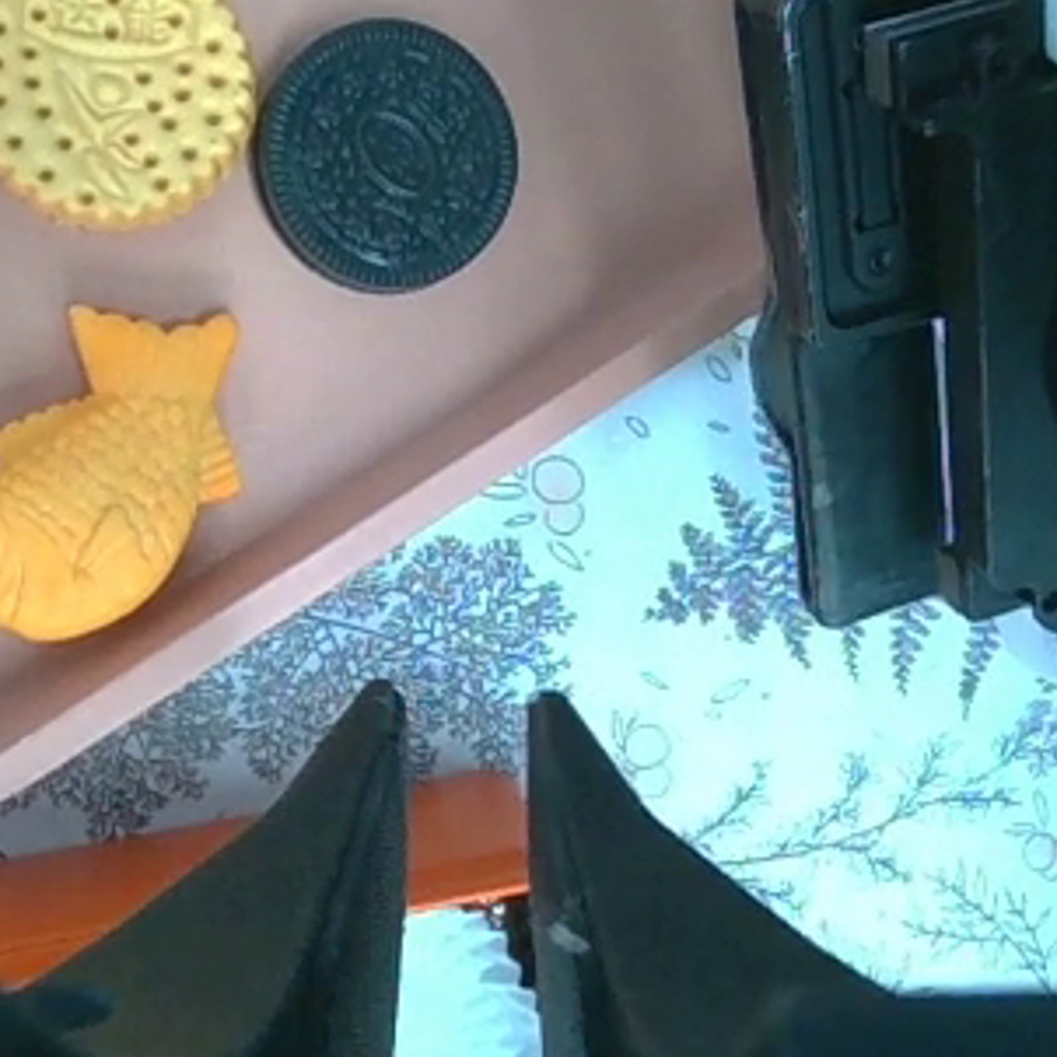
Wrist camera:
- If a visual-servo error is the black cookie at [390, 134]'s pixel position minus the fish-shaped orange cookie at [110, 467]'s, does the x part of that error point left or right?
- Right
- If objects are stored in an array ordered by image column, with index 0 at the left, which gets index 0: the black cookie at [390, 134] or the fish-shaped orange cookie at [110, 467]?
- The fish-shaped orange cookie
